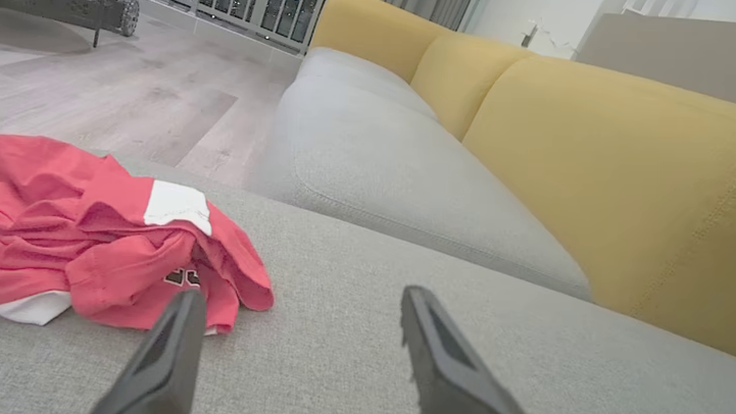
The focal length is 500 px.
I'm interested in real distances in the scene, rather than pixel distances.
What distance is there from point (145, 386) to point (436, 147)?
47.80 inches

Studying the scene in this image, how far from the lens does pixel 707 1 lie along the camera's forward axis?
185.8 cm

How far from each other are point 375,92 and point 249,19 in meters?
2.67

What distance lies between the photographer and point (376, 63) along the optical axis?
9.899 ft

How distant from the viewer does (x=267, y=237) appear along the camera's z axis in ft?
1.42

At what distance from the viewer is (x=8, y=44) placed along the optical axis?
1.86m

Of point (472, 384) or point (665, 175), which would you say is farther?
point (665, 175)

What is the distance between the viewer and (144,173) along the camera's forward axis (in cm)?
48.1

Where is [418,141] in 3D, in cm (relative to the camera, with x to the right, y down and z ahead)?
(11.4, -15.2, 122.3)

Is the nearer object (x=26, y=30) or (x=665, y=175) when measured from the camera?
(x=665, y=175)

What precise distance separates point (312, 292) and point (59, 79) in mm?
1828

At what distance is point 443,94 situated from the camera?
7.523ft

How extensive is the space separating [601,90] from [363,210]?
75.1cm

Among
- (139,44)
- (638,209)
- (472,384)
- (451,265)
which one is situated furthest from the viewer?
(139,44)

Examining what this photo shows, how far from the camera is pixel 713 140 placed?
0.86 metres

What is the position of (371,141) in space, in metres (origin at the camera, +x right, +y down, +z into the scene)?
(0.004, -0.129, 1.020)

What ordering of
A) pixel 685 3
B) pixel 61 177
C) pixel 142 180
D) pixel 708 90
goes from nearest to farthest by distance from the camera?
1. pixel 61 177
2. pixel 142 180
3. pixel 708 90
4. pixel 685 3

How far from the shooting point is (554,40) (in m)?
2.27

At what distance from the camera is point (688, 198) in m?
0.83

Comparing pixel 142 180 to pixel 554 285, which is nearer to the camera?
pixel 142 180

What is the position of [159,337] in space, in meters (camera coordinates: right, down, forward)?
(-0.038, 0.023, 0.085)

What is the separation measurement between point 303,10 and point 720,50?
126.30 inches

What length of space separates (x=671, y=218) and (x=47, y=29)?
2.62m
